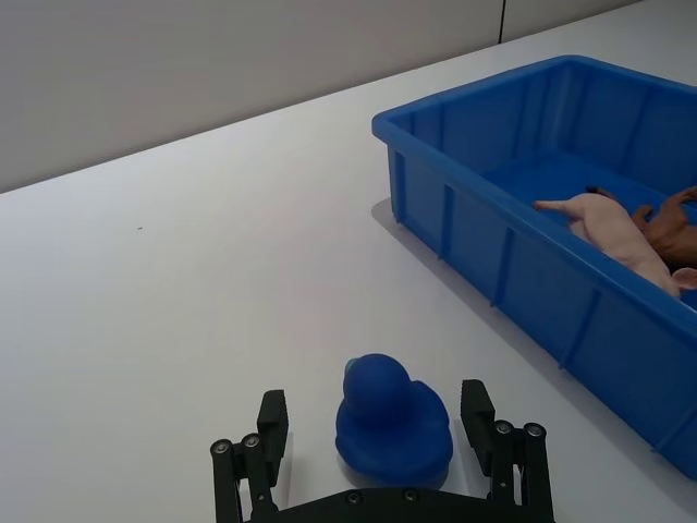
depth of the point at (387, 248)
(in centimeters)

27.8 cm

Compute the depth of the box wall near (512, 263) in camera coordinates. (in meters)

0.203 m

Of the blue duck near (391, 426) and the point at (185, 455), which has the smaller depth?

the blue duck near (391, 426)

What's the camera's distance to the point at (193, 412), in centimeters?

20.3 cm

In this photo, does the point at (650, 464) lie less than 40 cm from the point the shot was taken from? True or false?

true

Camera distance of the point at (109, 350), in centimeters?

23.5 cm

